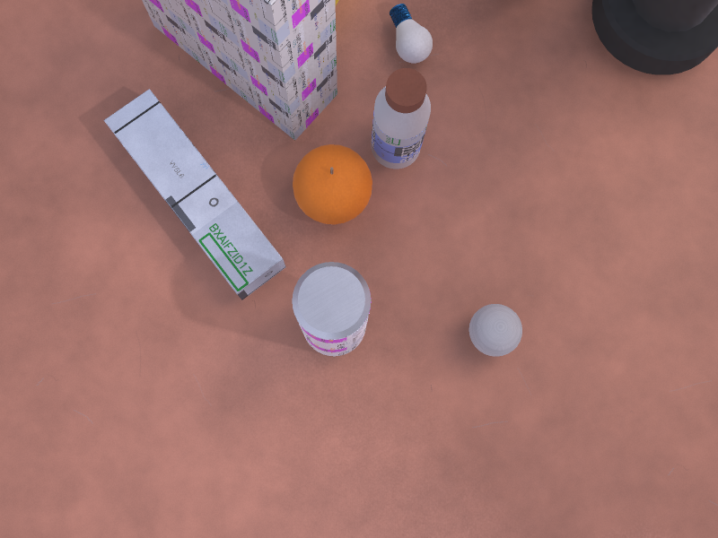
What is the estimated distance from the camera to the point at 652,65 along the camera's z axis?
667 millimetres

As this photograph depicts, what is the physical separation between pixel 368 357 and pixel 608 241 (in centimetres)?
23.2

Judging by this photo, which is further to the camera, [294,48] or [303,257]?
[303,257]

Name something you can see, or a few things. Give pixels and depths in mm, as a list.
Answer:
- bottle (400, 119): 571 mm
- bulb (410, 36): 655 mm
- can (332, 308): 503 mm
- box (196, 194): 620 mm

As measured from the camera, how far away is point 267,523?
0.60 m

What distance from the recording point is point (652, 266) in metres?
0.65

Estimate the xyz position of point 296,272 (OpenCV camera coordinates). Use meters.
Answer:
(-0.053, 0.003, 0.644)

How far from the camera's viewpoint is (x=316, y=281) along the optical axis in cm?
50.6

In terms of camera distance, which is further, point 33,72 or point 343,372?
point 33,72

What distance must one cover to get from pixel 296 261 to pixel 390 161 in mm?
117

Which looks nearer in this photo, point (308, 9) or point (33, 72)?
point (308, 9)

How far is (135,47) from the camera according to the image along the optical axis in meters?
0.68

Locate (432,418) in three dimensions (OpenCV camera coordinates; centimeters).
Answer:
(6.0, 12.3, 62.1)

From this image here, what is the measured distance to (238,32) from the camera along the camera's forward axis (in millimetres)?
536

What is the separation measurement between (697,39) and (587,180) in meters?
0.15

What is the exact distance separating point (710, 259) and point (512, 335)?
0.20m

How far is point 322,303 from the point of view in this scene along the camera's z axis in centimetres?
50.3

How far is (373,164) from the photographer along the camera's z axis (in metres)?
0.67
